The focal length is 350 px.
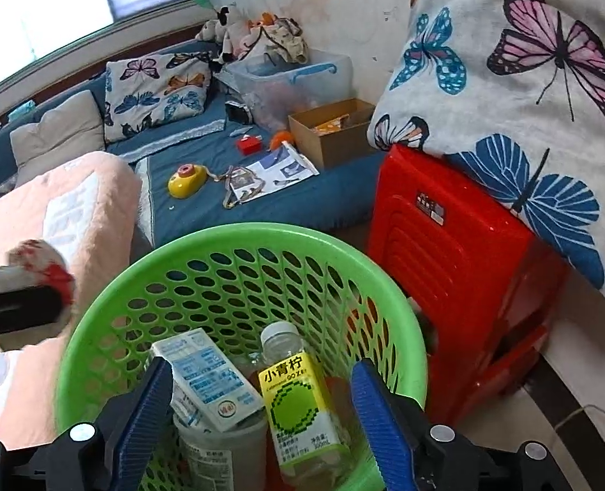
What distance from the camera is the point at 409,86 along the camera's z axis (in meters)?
0.534

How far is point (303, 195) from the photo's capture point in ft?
2.858

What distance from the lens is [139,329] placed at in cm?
29.4

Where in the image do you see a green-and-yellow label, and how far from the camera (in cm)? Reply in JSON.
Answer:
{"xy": [297, 400], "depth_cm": 26.7}

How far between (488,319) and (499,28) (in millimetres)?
381

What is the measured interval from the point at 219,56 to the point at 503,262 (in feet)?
5.792

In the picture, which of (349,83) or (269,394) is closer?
(269,394)

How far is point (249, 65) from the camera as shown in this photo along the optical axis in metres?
1.270

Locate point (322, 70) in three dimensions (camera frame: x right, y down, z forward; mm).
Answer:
(73, -532, 959)

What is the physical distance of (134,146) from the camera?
1.441 m

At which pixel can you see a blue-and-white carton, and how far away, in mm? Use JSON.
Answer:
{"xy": [208, 381], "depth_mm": 284}

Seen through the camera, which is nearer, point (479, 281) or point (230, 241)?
point (230, 241)

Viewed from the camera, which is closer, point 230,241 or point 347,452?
point 347,452

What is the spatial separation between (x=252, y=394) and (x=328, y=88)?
99.8 cm

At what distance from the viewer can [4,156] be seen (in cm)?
142.4

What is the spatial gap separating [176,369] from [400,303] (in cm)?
19.6

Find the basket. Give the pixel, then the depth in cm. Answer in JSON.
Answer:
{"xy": [157, 260], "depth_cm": 29.8}

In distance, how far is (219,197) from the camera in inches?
36.55

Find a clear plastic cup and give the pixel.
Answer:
(221, 460)

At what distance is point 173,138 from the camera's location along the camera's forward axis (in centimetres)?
136.4

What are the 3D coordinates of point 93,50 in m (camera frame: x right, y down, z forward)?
(-1.453, -1.486, 1.895)
